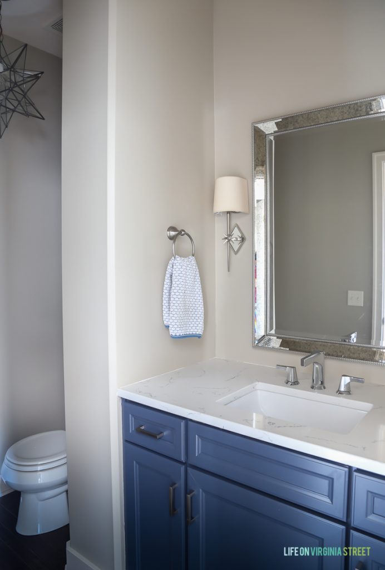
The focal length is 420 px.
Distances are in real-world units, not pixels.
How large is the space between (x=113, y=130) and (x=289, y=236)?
0.86m

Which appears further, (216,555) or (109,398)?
(109,398)

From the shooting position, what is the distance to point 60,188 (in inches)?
107

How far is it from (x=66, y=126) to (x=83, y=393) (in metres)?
1.14

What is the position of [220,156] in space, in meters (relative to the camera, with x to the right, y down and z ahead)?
(0.14, -0.65, 2.11)

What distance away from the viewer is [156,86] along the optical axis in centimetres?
178

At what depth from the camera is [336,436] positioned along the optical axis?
1188 mm

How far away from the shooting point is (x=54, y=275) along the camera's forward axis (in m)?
2.69

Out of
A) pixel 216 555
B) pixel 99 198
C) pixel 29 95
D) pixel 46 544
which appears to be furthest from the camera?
pixel 29 95

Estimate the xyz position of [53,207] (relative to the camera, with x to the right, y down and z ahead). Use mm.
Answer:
(-887, -494, 2676)

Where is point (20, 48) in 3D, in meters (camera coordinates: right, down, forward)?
(-0.97, -1.34, 2.38)

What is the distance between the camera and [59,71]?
8.70 feet

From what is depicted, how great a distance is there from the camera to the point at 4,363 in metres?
2.44

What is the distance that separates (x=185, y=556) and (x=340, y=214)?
1.41 metres

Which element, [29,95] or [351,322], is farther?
[29,95]

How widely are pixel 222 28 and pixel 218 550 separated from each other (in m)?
2.25

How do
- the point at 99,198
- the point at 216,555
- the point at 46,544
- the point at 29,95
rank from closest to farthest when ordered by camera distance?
the point at 216,555, the point at 99,198, the point at 46,544, the point at 29,95

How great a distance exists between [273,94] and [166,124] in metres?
0.51

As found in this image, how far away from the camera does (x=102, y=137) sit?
1633mm

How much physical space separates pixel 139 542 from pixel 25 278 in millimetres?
1592

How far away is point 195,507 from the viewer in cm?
143

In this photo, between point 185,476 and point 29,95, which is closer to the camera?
point 185,476

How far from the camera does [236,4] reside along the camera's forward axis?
2018 mm
